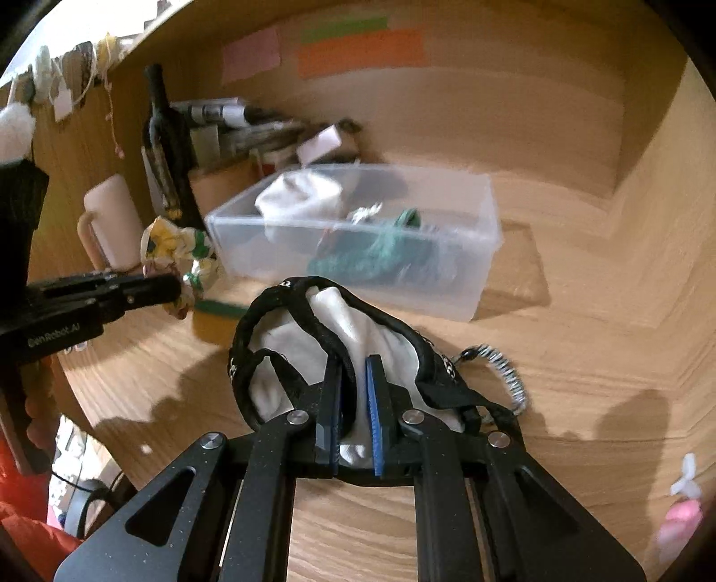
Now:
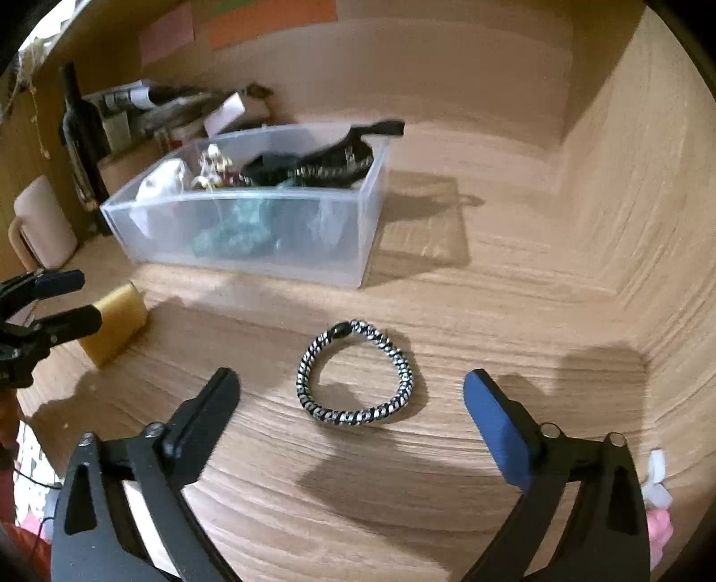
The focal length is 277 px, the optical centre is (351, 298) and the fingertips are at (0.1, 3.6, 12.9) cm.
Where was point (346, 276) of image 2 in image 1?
[459, 309]
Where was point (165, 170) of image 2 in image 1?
[283, 192]
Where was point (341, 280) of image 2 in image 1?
[456, 313]
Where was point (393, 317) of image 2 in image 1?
[501, 345]
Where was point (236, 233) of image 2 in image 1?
[364, 262]
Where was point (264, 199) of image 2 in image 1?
[395, 235]
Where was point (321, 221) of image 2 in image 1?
[439, 260]
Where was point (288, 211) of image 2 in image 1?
[411, 248]
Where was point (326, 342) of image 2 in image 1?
[458, 363]
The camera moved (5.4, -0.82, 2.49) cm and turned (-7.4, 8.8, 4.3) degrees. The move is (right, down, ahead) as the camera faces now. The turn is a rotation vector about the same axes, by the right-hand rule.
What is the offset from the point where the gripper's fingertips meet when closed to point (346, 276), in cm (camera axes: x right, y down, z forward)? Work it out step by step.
Same point in image 1: (459, 309)
Lens distortion: too large to triangulate
Depth by eye: about 17.5 cm
Right of the camera = (x - centre x) * depth / focal length = (346 - 351) * 17.5 / 277 = -0.3 cm
Down from the camera = (y - centre y) * depth / focal length = (276 - 298) * 17.5 / 277 = -1.4 cm
From the fingertips = (right, down, depth) - fingertips = (-0.3, -1.4, 17.5) - (0.1, 3.6, 12.9) = (-0.4, -5.0, 4.6) cm
Between the fingers? no
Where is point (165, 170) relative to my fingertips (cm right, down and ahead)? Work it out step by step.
Same point in image 1: (283, 192)
Lens distortion: too large to triangulate
Depth by eye: about 17.0 cm
Right of the camera: about -15.2 cm
Down from the camera: about -10.4 cm
From the fingertips = (right, down, depth) - fingertips = (-15.2, -10.4, 17.0) - (0.1, 3.6, 12.9) = (-15.3, -14.0, 4.1) cm
Between the fingers? no
